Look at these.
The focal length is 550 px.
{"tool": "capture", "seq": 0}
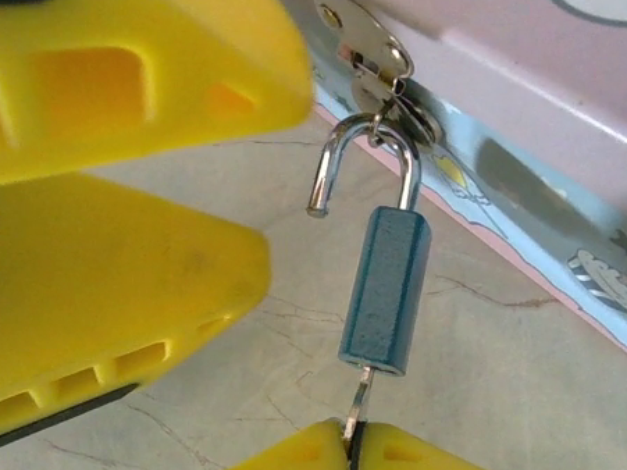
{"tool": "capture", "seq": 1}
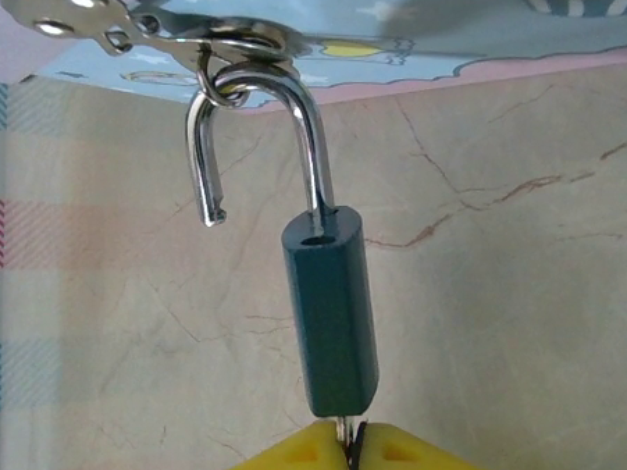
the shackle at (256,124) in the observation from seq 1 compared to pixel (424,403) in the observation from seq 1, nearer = Pixel (424,403) in the observation from seq 1.
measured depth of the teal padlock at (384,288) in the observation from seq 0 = 9 cm.
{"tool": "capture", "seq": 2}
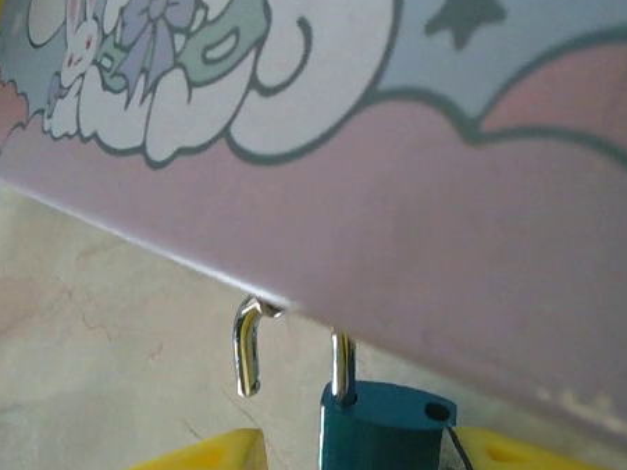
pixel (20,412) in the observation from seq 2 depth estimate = 28 cm.
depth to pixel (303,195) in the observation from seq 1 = 14 cm.
